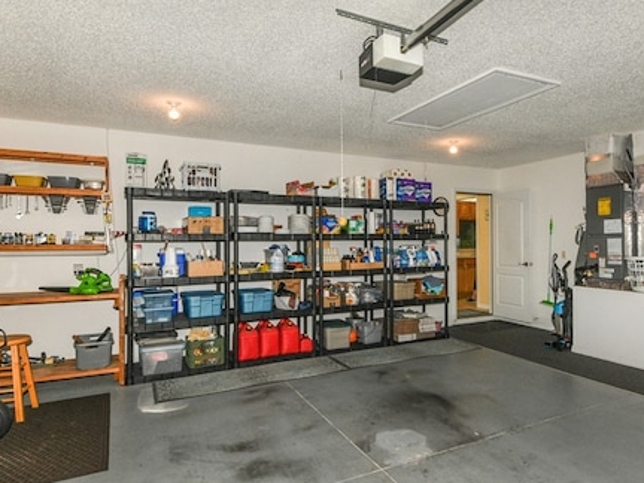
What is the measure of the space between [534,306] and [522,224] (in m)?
1.32

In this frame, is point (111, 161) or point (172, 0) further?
point (111, 161)

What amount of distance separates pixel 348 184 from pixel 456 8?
4.03 meters

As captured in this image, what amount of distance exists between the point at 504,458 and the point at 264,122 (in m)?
3.74

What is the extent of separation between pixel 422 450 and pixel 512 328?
4.33m

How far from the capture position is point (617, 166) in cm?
455

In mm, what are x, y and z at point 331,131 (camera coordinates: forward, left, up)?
(4986, -131, 1263)

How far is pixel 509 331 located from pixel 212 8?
5792mm

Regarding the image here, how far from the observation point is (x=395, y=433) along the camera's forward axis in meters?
3.12

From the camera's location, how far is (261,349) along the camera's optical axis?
16.6 ft

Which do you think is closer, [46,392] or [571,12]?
[571,12]

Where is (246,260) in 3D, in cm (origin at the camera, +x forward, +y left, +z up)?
(563, 91, -23)

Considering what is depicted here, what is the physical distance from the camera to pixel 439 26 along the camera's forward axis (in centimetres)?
198

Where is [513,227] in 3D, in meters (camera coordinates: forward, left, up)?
(6.90, -3.21, 0.24)

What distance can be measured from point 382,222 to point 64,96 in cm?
369

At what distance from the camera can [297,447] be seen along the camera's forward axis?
2978 millimetres

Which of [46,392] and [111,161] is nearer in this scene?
[46,392]

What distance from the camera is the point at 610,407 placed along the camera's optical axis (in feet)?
10.8

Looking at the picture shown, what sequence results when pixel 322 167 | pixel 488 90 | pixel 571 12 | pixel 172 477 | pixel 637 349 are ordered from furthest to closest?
pixel 322 167 → pixel 637 349 → pixel 488 90 → pixel 172 477 → pixel 571 12

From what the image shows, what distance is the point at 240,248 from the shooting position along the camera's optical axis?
5.56m

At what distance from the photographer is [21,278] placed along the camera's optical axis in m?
4.85

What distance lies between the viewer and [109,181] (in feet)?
16.6

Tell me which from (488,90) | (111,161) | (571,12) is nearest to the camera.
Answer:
(571,12)
